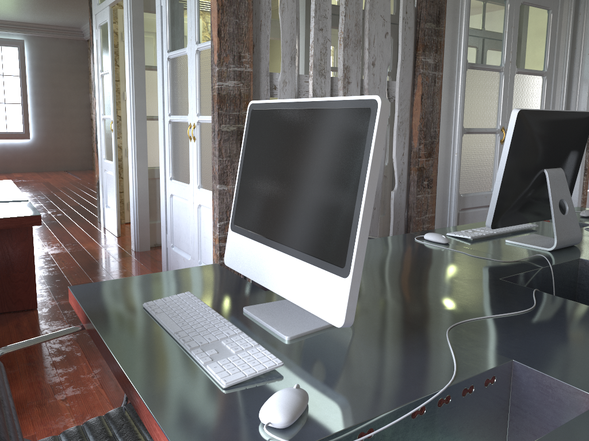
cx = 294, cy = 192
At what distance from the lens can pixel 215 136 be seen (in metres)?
2.29

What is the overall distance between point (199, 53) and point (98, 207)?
10.5ft

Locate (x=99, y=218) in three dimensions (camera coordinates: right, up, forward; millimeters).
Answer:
(-2157, -293, 5642)

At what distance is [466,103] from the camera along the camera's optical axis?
3.27 m

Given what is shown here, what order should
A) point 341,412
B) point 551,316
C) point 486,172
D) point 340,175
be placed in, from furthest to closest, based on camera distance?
1. point 486,172
2. point 551,316
3. point 340,175
4. point 341,412

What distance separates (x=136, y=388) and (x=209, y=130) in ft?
7.66

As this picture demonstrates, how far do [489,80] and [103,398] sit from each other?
2.91m

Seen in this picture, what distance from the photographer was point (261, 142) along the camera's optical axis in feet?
3.94

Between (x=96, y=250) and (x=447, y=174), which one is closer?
(x=447, y=174)

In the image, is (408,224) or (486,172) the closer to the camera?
(408,224)

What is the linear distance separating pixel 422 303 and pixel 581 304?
39 centimetres

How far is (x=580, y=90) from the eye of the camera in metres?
3.75

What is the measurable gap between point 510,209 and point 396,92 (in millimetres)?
1318

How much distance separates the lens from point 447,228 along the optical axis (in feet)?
6.93

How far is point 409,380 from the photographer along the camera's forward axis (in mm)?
871

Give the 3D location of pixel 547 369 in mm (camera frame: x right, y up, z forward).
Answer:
(456, -320, 916)

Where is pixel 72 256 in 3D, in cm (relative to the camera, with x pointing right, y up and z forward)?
(-188, -54, 430)

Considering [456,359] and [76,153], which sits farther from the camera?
[76,153]

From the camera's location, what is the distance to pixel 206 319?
3.58ft

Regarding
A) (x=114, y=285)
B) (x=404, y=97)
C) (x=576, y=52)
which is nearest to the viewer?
(x=114, y=285)

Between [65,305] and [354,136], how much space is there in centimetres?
284

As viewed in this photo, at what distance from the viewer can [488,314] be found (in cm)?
117

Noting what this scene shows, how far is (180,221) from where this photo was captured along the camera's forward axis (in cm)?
354
